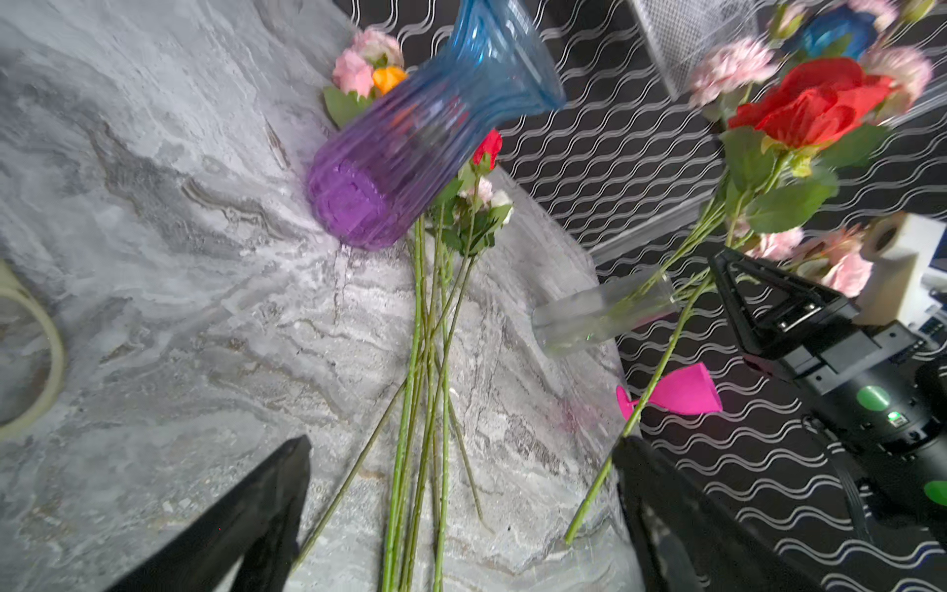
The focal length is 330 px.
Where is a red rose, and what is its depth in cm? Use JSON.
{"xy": [823, 97], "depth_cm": 22.3}
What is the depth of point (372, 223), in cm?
29.3
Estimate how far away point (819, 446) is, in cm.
57.1
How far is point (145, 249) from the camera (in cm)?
20.7
